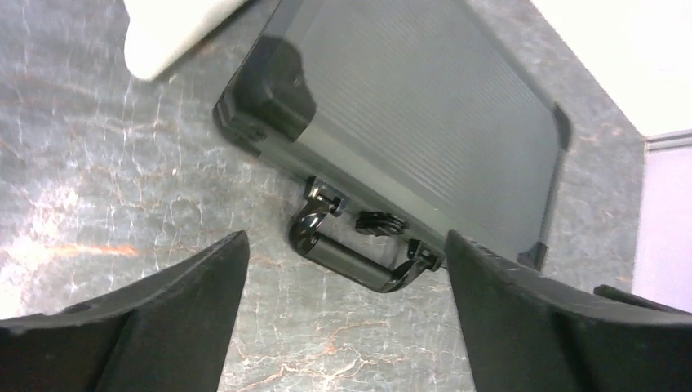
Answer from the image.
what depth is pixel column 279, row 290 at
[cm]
30.7
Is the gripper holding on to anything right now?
No, the gripper's fingers are apart with nothing held between them.
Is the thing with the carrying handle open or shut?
Shut
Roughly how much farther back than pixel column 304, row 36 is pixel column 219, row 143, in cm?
6.4
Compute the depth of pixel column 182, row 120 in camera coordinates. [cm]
27.3
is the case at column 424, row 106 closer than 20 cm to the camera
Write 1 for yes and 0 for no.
0
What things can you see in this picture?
A grey case with black corners and a handle lies on a speckled grey surface, with parts of some white objects and a pale lilac one near the edges.
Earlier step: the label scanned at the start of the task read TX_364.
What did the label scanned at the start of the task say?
The label scanned at the start read TX_364.
